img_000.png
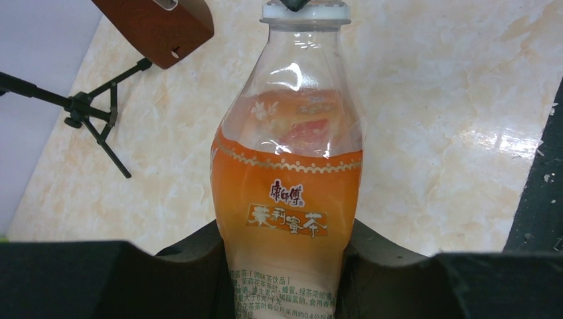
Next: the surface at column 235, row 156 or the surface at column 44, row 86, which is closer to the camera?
surface at column 235, row 156

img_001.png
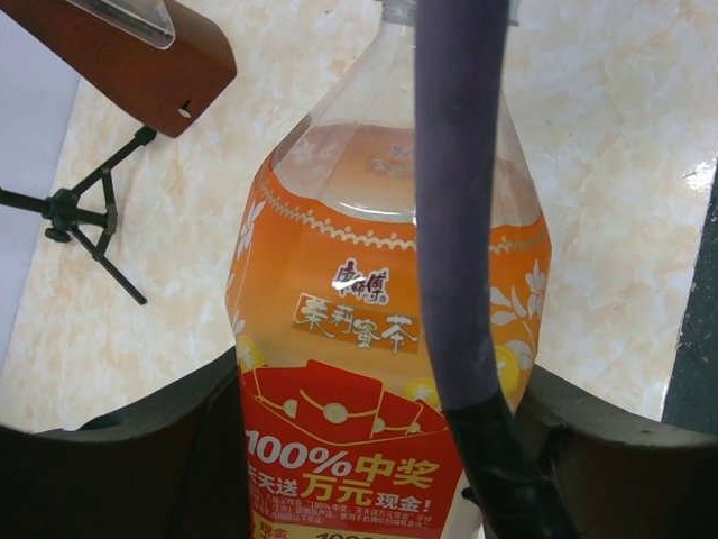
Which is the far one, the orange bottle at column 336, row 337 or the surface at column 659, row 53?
surface at column 659, row 53

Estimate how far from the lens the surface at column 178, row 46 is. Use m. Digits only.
0.429

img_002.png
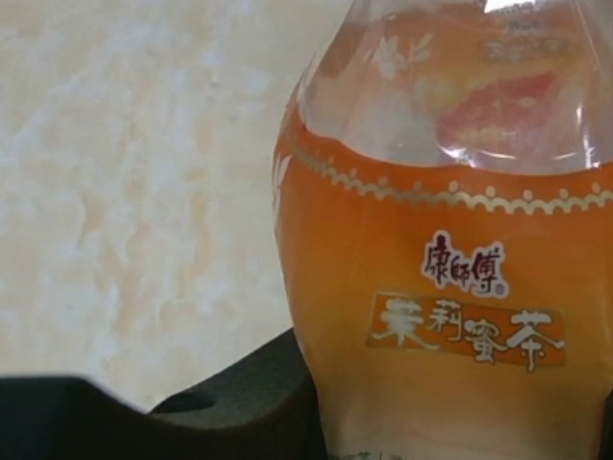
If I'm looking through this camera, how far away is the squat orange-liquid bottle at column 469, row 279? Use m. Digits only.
0.077

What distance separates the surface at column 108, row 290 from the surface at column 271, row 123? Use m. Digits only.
0.107

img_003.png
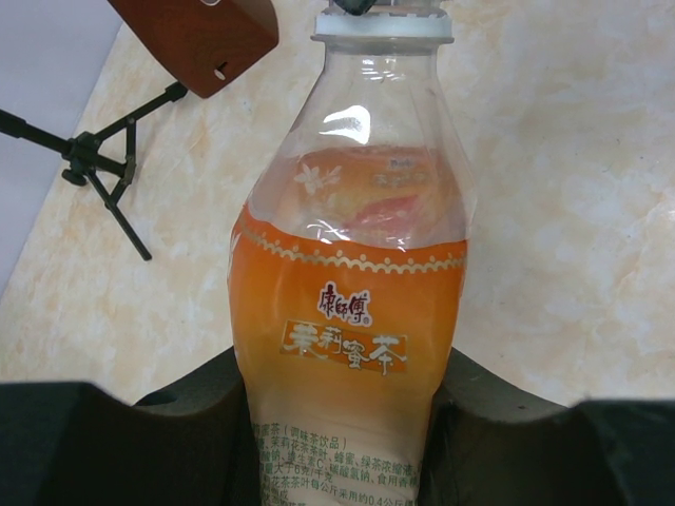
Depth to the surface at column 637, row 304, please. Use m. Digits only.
0.238

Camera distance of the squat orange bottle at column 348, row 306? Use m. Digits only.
0.079

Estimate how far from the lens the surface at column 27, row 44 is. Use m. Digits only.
0.533

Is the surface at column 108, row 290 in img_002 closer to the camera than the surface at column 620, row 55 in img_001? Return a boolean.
false

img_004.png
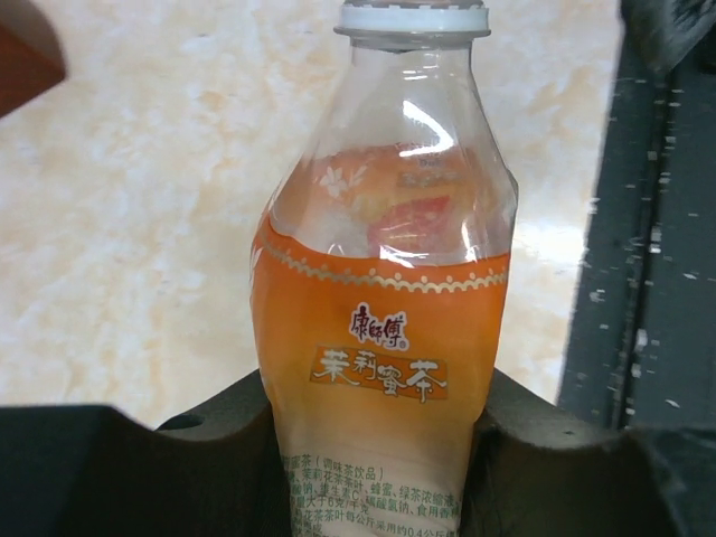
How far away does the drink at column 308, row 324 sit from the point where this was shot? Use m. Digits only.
0.082

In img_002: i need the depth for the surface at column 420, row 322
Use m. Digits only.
0.080

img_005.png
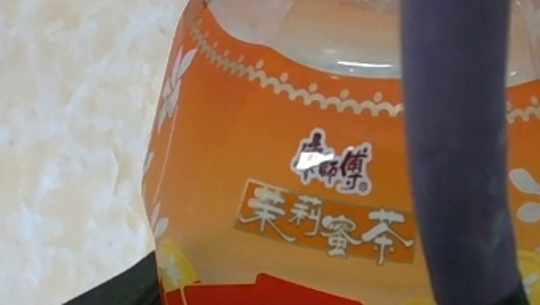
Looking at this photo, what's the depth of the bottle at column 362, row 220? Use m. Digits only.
0.082

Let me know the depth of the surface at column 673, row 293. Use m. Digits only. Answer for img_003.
0.231

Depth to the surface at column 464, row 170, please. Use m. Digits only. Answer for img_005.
0.076

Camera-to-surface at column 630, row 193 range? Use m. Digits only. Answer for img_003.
0.252

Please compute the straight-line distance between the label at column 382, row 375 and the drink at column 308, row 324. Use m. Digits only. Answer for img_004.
0.015

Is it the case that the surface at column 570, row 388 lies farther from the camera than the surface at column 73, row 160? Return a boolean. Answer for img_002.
false

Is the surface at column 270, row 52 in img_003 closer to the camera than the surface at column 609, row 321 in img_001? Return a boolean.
false

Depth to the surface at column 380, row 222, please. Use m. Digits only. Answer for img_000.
0.274

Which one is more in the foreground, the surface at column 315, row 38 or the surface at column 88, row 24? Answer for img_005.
surface at column 315, row 38

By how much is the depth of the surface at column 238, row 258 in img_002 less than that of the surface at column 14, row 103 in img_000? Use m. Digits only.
0.165

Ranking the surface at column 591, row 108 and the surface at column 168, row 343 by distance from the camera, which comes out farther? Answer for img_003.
surface at column 168, row 343

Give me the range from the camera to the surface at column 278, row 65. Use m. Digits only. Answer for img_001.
0.443

